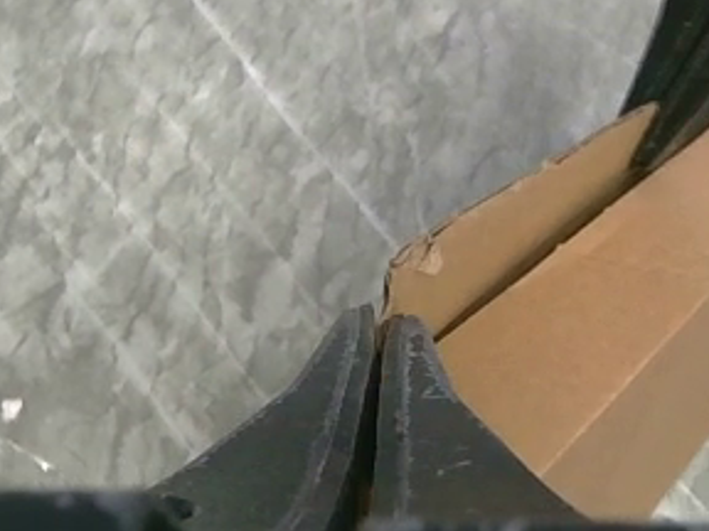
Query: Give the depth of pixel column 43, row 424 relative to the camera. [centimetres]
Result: About 29 centimetres.
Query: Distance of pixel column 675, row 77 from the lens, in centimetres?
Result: Looks like 20 centimetres.
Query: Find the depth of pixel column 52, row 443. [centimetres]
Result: 29 centimetres from the camera.
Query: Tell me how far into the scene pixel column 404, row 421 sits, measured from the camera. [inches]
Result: Close to 4 inches.
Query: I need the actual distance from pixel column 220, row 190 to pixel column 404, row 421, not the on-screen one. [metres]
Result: Close to 0.25 metres.
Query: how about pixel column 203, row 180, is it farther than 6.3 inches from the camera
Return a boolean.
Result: true
